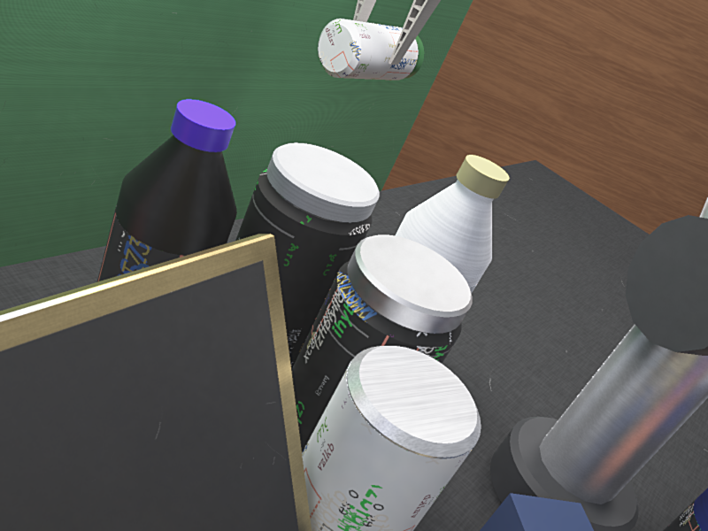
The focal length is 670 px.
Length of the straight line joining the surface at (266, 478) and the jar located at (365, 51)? 574 millimetres
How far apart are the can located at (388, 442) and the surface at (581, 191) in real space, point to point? 903 millimetres
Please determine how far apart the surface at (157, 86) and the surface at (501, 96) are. 2245 millimetres
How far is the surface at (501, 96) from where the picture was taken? 2788 millimetres
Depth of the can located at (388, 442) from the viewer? 277 millimetres
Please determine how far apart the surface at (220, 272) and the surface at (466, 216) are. 209 millimetres
